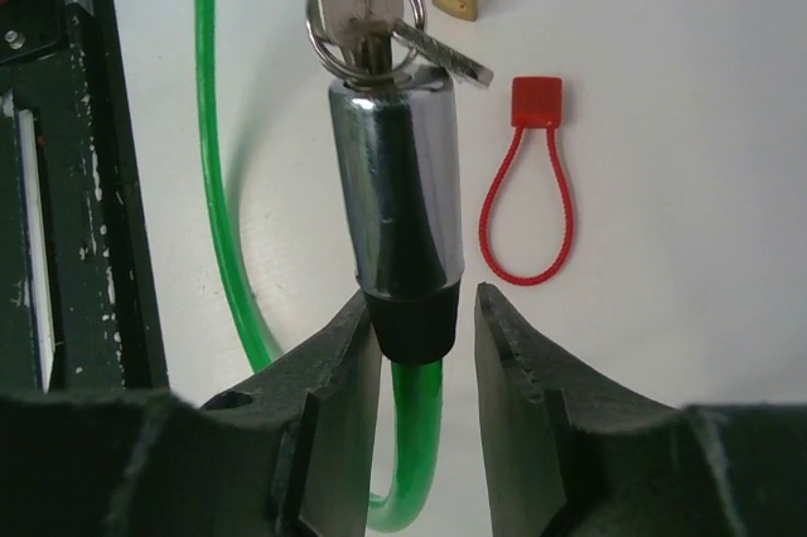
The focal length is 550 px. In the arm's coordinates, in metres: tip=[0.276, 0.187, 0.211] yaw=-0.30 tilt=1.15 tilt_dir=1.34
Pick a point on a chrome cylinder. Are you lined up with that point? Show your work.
Chrome cylinder: pixel (392, 120)
Where the gripper would land if lowered straight down: (429, 296)
Gap right in the picture ≈ 0.005 m (measured in the arm's xy plane; from this camera angle, the point appears left of the landing spot)
Gap up in the picture ≈ 0.018 m
Picture right, in the arm's axes = (cos(yaw), sin(yaw)) = (cos(-0.30), sin(-0.30)) = (0.955, -0.296)
Picture up, in the arm's axes = (-sin(yaw), cos(yaw)) = (0.296, 0.955)
Move = gap right × picture right + gap up × picture up = 0.005 × (0.955, -0.296) + 0.018 × (0.296, 0.955) = (0.010, 0.016) m
New position = tip + move = (0.276, 0.187) + (0.010, 0.016) = (0.286, 0.203) m
Length of the move = √(0.010² + 0.016²) = 0.019 m
Lined up (within 0.02 m)? 0.019 < 0.02, so yes
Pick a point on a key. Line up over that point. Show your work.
Key: pixel (410, 38)
Where the gripper would land if lowered straight down: (429, 296)
Gap right in the picture ≈ 0.008 m (measured in the arm's xy plane; from this camera angle, the point appears left of the landing spot)
Gap up in the picture ≈ 0.031 m
Picture right, in the arm's axes = (cos(yaw), sin(yaw)) = (cos(-0.30), sin(-0.30)) = (0.955, -0.296)
Picture up, in the arm's axes = (-sin(yaw), cos(yaw)) = (0.296, 0.955)
Move = gap right × picture right + gap up × picture up = 0.008 × (0.955, -0.296) + 0.031 × (0.296, 0.955) = (0.017, 0.027) m
New position = tip + move = (0.276, 0.187) + (0.017, 0.027) = (0.293, 0.214) m
Length of the move = √(0.017² + 0.027²) = 0.032 m
Lined up before the move (within 0.02 m)? 0.032 ≥ 0.02, so no
